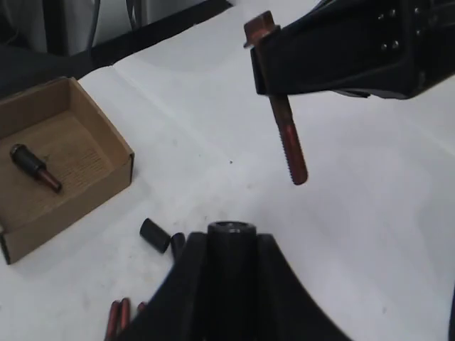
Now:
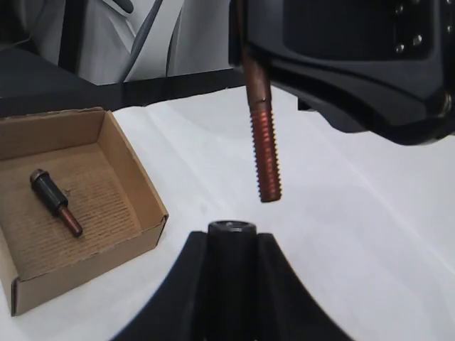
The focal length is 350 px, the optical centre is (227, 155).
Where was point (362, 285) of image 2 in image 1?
[331, 191]
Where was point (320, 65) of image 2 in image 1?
moved
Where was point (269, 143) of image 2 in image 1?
moved
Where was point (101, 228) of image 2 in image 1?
[80, 182]
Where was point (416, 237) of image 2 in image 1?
[387, 141]
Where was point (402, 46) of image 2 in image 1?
moved
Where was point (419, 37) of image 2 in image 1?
moved
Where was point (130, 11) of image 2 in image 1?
out of view
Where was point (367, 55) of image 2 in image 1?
moved
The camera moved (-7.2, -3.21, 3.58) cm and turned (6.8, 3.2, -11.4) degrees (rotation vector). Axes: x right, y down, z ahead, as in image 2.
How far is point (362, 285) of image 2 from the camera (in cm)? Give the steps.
Same point in image 1: (331, 191)
Lens distortion: small
Without the rotation = (331, 191) rotated by (-6.8, -3.2, 11.4) degrees = (299, 251)
Parallax in x = 299 - 362 = -63 px
Pixels from centre = 299 - 227 = 72 px
Depth = (focal length * move right - pixels from centre * move ahead) / parallax = (350 * (-7.2) - 72 * 3.58) / (-63) = (-2520 - 257.76) / (-63) = -2777.76 / (-63) = 44.1 cm
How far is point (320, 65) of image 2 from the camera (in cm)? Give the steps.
Same point in image 1: it moved, so can't triangulate
Depth by eye ≈ 12.4 cm
